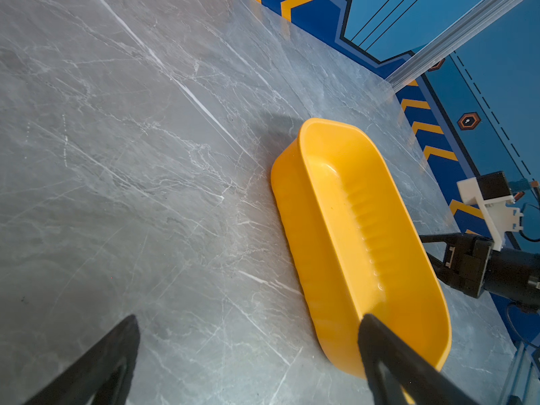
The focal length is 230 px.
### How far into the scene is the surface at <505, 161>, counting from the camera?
Roughly 61.1 cm.

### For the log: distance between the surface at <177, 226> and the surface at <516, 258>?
Roughly 39.1 cm.

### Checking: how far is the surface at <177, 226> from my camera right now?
Roughly 18.2 cm.

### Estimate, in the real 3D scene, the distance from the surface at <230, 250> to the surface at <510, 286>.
Roughly 33.3 cm.

